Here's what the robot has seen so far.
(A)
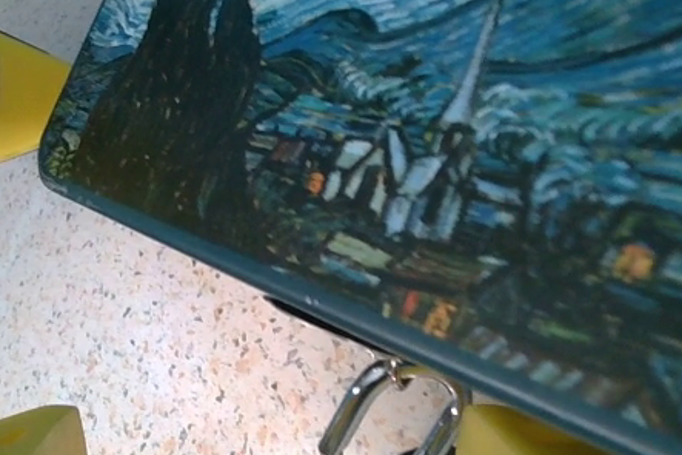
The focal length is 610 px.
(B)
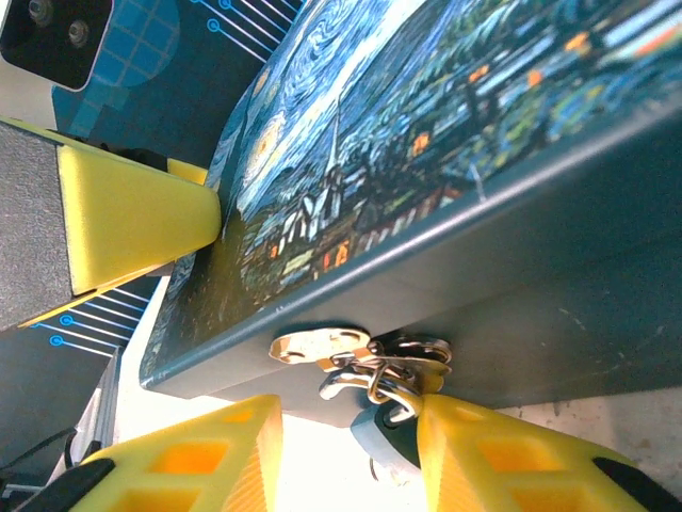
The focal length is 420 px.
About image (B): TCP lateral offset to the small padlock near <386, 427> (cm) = 1.0 right
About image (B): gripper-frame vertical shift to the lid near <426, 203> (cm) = 5.7 up
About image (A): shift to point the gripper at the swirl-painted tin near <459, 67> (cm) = 2.1 right, 5.7 up
